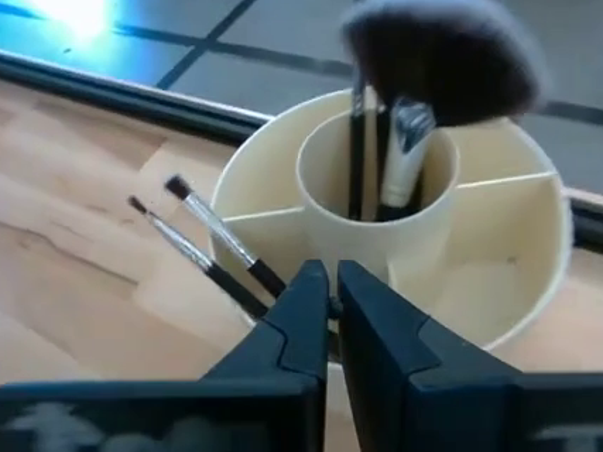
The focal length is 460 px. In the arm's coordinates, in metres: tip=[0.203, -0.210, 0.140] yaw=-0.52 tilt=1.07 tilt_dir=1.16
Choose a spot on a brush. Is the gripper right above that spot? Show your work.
Brush: pixel (441, 45)
Going straight down, the gripper lands at: (378, 438)
Offset right in the picture ≈ 0.038 m
Offset up in the picture ≈ 0.078 m
Picture right, in the arm's axes = (cos(yaw), sin(yaw)) = (cos(-0.52), sin(-0.52)) = (0.868, -0.497)
Picture up, in the arm's axes = (-sin(yaw), cos(yaw)) = (0.497, 0.868)
Move = offset right * picture right + offset up * picture up = 0.038 * (0.868, -0.497) + 0.078 * (0.497, 0.868) = (0.072, 0.049) m
Target = tip + move = (0.203, -0.210) + (0.072, 0.049) = (0.275, -0.161) m
Length of the move = sqrt(0.072^2 + 0.049^2) = 0.087 m
Lined up (within 0.02 m)? 0.087 >= 0.02, so no
